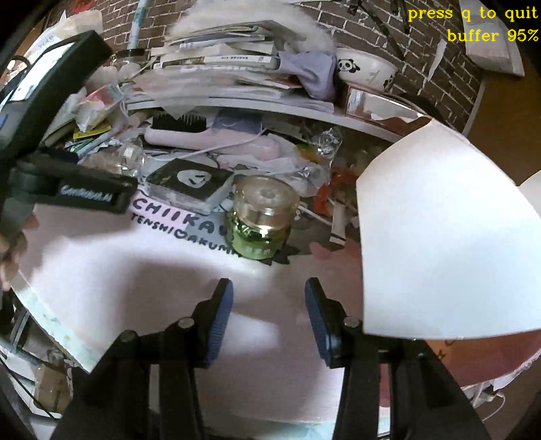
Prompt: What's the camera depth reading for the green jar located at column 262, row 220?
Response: 13.2 cm

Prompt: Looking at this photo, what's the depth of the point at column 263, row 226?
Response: 13.4 cm

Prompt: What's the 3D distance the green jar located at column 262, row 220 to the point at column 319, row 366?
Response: 10.1 cm

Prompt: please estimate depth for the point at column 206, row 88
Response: 24.2 cm

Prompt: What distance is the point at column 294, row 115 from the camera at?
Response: 32.1 cm

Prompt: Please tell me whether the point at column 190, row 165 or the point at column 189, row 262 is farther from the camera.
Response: The point at column 190, row 165

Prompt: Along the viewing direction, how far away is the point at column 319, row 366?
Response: 10.6 cm

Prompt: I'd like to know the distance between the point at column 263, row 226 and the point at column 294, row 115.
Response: 27.5 cm

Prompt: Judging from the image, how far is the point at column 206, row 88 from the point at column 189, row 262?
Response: 25.4 cm

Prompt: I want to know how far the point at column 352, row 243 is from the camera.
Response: 19.7 cm

